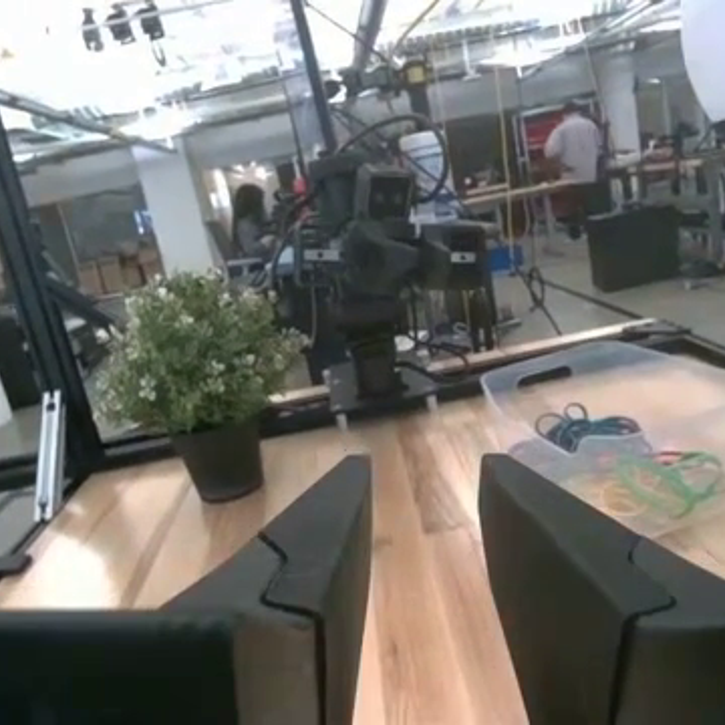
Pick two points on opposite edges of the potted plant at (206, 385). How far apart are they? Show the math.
Physical size ≈ 14.0 cm
Endpoints: (109, 351), (265, 406)
Size in the image = √((265 − 109)² + (406 − 351)²) = 165 px
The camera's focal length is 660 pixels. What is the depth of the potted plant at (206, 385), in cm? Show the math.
Depth = focal length × physical size / size in the image = 660 × 14.0 / 165 = 56.0 cm
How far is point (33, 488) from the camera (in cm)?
76.8
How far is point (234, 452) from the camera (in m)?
0.607
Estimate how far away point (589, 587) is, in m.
0.067
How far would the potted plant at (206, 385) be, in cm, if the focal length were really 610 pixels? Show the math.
Depth = focal length × physical size / size in the image = 610 × 14.0 / 165 = 51.8 cm
